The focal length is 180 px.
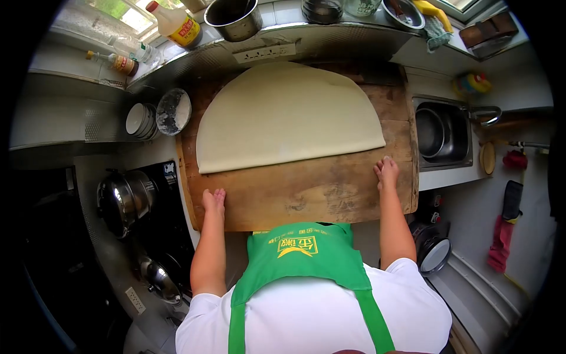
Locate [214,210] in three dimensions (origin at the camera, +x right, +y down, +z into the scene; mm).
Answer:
(-223, 110, 532)

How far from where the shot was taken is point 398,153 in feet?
1.897

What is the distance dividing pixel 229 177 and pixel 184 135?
0.888ft

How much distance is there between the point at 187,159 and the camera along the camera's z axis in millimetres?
669

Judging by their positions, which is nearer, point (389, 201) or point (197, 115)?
point (389, 201)

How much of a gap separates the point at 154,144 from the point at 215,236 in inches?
25.01

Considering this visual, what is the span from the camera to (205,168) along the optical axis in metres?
0.654

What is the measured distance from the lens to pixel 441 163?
66.8 cm

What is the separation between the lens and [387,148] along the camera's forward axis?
1.923ft

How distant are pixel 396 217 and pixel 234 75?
2.341 feet

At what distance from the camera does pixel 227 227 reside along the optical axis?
69.6cm

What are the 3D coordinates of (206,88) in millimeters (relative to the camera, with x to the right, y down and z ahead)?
(-315, -345, 610)

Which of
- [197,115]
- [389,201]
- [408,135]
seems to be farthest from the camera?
[197,115]

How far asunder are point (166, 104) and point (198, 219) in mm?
513

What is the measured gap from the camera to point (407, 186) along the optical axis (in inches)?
23.63

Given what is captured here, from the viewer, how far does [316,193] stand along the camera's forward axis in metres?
0.642

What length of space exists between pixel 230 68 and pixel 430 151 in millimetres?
1011

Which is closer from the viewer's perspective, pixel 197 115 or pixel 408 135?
pixel 408 135

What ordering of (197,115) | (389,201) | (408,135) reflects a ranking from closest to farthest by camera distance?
(389,201) → (408,135) → (197,115)

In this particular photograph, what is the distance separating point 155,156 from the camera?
28.87 inches

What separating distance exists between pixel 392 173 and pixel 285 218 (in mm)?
403

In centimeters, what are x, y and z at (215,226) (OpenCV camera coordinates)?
(-20.6, 15.0, 49.5)
